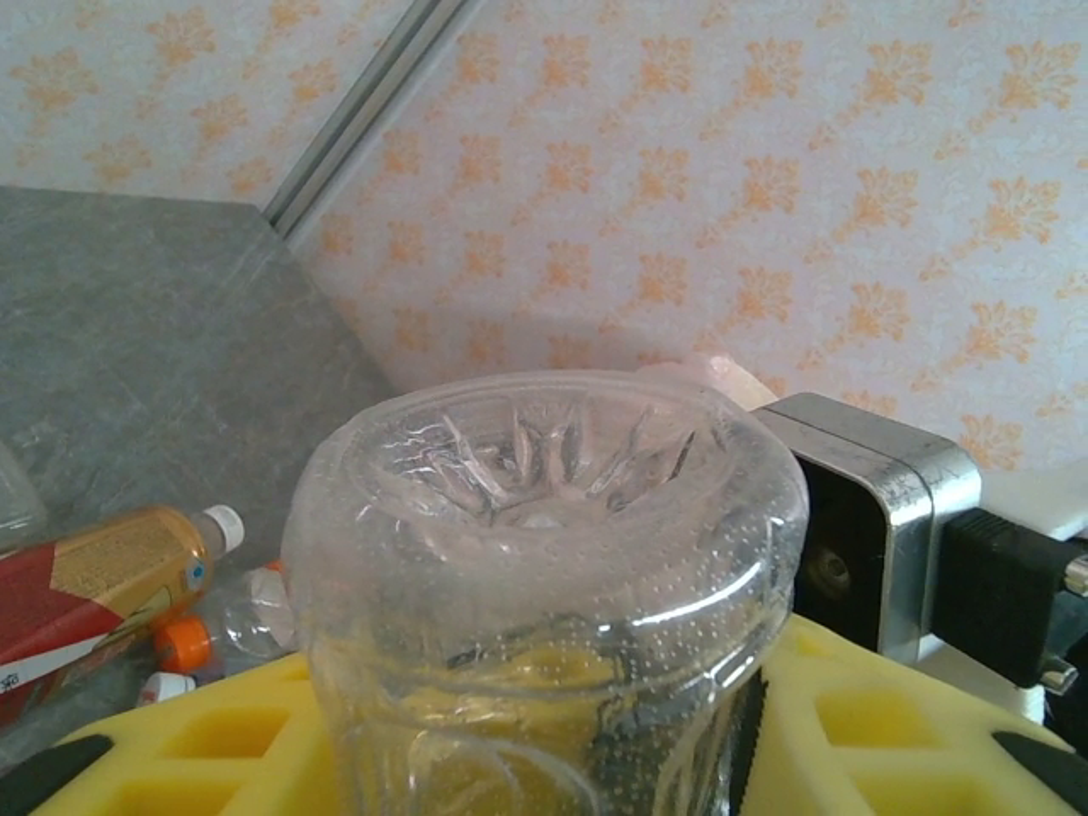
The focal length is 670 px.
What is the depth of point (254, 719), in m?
0.071
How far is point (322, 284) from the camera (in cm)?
78.6
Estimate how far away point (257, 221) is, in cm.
71.8
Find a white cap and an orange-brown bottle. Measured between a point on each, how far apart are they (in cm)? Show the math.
White cap: at (221, 514), depth ≈ 41.8 cm
Orange-brown bottle: at (85, 594), depth ≈ 31.6 cm
Gap across the image ≈ 2.8 cm
Depth gap = 41.8 - 31.6 = 10.2 cm
Distance = sqrt(gap across the image^2 + depth gap^2) = sqrt(2.8^2 + 10.2^2) = 10.6 cm
